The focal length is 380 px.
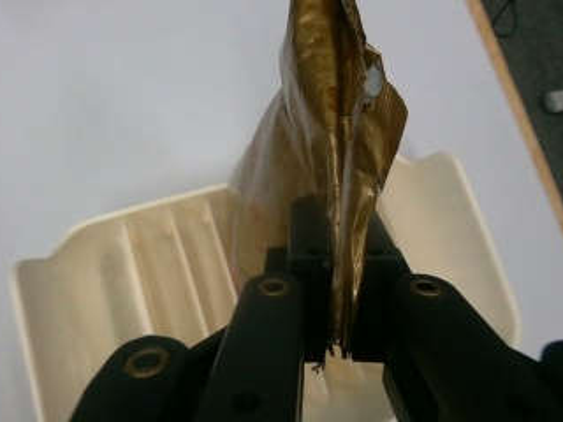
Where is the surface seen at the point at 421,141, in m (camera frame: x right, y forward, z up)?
(0.122, 0.330, 0.060)

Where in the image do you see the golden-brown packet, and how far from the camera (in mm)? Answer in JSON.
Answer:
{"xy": [331, 132], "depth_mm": 77}

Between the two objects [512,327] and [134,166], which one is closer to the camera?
[512,327]

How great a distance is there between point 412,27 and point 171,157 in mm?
253

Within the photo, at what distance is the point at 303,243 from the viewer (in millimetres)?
84

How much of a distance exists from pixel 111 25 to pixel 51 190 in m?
0.132

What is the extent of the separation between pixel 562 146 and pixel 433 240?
51.68 inches

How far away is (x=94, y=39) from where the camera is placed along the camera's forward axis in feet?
0.923

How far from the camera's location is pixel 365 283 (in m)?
0.078

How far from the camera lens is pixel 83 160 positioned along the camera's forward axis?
26.3 cm

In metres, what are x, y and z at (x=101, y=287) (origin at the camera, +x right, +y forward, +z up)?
(-0.116, 0.247, -0.049)

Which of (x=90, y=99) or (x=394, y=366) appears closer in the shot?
(x=394, y=366)

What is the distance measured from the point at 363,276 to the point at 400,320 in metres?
0.012

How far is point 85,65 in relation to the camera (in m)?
0.276

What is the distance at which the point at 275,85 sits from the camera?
0.308 m

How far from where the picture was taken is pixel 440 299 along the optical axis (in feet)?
0.227

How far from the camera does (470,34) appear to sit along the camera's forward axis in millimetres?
367

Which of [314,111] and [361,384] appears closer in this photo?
[314,111]

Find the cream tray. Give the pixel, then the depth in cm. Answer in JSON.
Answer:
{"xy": [95, 291], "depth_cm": 24.6}
